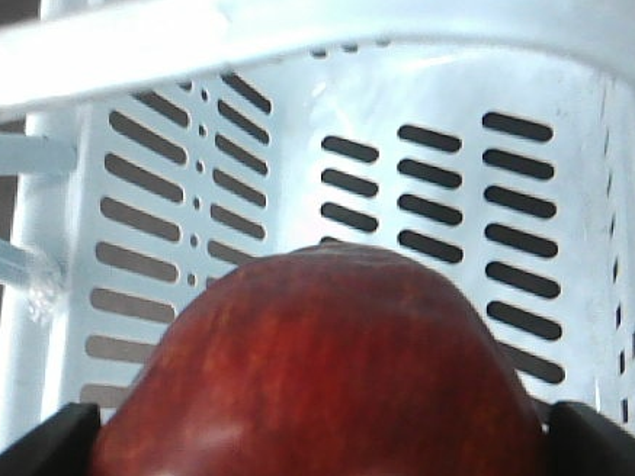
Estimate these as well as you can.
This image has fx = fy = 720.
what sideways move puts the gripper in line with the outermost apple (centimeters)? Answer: 0.1 centimeters to the left
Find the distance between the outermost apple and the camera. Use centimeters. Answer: 8.9 centimeters
